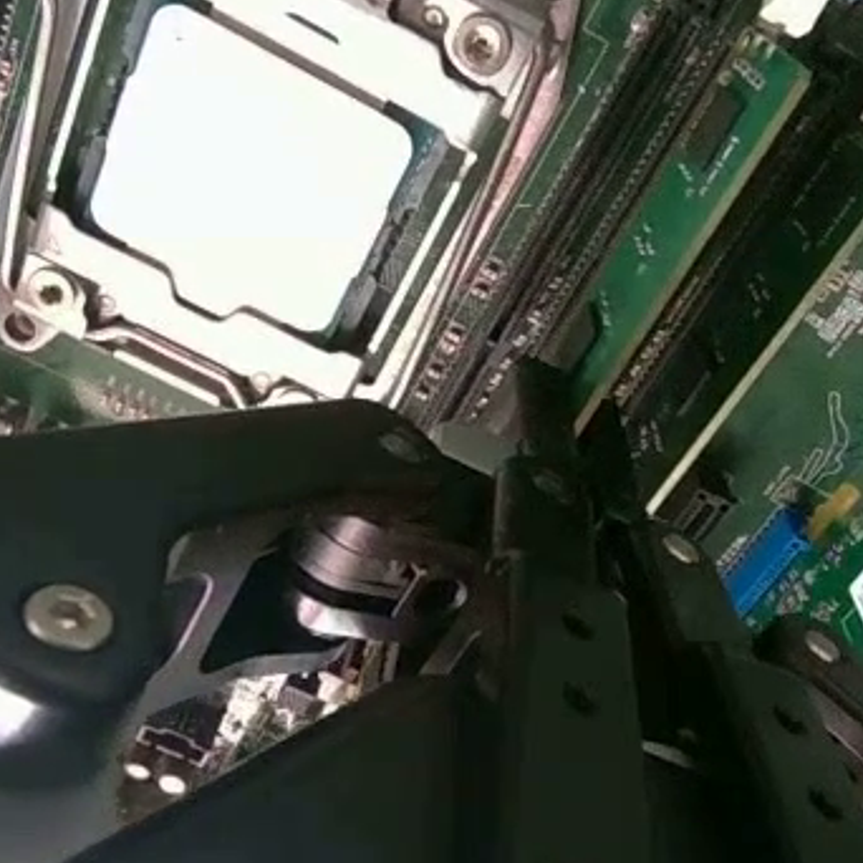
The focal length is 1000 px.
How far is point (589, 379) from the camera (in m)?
0.158
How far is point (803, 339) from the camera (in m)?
0.172
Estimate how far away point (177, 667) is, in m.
0.098
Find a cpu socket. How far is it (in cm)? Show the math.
Pixel: (286, 119)
Edge pixels: (29, 96), (513, 195)
Size in the image = sqrt((513 - 29)^2 + (195 - 96)^2) = 494 px
Real size ≈ 7.8 cm
Distance = focal length * real size / size in the image = 1000 * 7.8 / 494 = 15.8 cm
